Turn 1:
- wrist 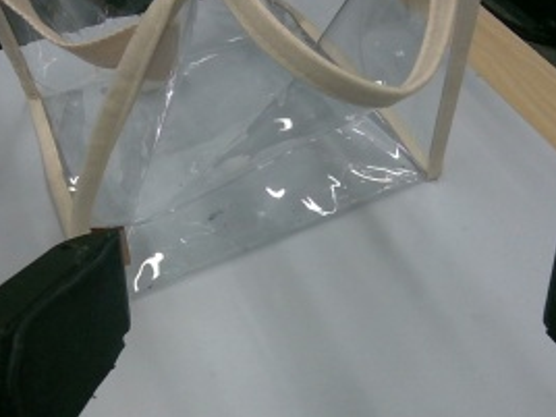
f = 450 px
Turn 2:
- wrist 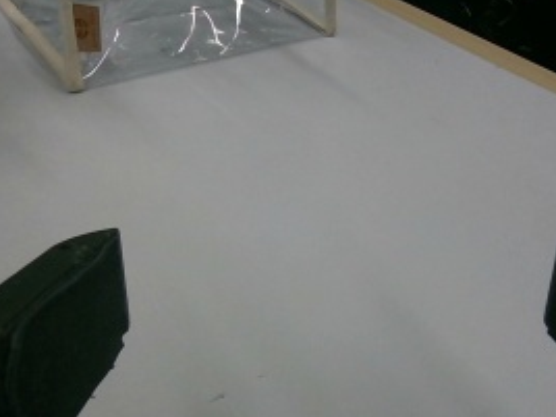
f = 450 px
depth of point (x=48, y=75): 346 mm
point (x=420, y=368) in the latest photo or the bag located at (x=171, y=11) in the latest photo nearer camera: Point (x=420, y=368) in the latest photo
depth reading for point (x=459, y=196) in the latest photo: 273 mm
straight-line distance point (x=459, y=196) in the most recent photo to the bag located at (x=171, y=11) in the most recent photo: 339 mm
